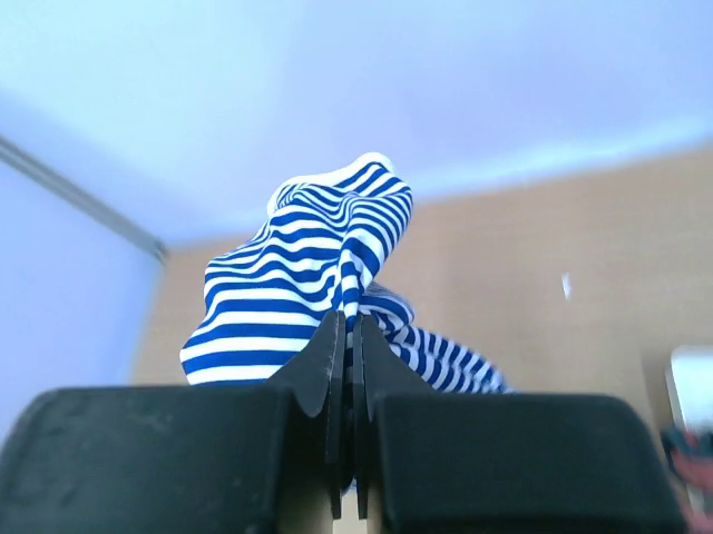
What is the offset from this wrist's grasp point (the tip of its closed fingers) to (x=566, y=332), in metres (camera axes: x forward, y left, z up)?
(0.401, -0.267, -0.065)

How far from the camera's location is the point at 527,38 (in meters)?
0.521

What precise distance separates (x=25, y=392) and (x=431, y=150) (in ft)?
2.622

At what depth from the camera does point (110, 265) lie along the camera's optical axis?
36.08 inches

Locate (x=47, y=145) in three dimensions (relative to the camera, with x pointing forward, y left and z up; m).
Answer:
(0.752, 0.542, 0.212)

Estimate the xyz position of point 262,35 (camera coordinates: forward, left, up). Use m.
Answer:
(0.539, 0.119, 0.289)

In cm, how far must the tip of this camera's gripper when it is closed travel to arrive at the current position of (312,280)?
3.4

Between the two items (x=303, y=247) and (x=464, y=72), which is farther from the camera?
(x=464, y=72)

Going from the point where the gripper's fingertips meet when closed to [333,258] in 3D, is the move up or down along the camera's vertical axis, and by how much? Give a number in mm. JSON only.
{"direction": "up", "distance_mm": 21}

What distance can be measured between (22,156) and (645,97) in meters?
1.000

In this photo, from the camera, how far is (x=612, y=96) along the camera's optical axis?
589mm

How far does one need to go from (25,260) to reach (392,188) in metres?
0.823

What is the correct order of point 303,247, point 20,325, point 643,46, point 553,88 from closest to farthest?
point 303,247 → point 643,46 → point 553,88 → point 20,325

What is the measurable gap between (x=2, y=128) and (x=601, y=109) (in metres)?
0.942

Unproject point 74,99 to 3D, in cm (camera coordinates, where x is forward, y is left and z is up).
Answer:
(65.4, 43.1, 25.4)

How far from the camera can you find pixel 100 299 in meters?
0.886

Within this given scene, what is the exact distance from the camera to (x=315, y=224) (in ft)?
0.626

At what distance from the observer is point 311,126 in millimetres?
674

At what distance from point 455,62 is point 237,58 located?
28.4 centimetres

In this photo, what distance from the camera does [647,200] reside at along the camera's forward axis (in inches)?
22.84

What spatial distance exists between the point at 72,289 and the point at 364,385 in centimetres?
93.2

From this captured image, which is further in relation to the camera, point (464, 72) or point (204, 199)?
point (204, 199)

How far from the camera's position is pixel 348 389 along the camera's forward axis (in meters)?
0.084

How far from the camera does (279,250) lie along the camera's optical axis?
18.8cm

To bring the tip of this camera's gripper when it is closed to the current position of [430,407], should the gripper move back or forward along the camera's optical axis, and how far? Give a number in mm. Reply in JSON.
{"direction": "back", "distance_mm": 116}

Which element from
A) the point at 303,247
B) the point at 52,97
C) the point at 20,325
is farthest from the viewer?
the point at 20,325

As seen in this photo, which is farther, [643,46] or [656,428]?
[643,46]
